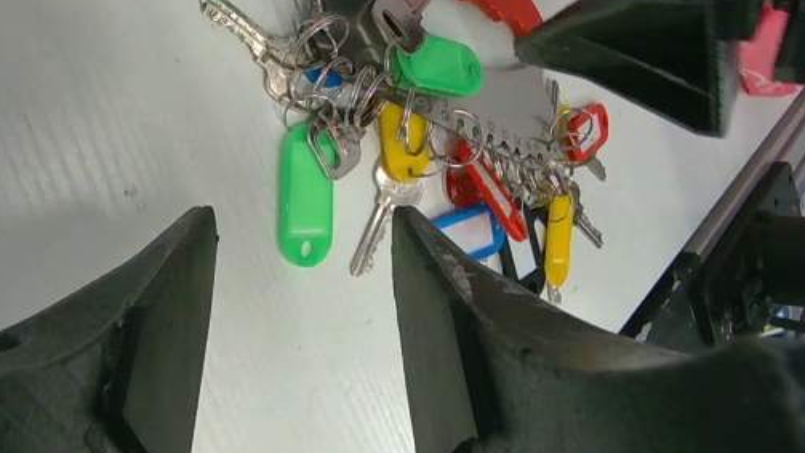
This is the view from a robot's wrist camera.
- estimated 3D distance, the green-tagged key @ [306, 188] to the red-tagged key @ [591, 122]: 7.3 inches.
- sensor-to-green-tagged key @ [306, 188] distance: 8.3 inches.
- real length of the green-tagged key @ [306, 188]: 1.9 inches.
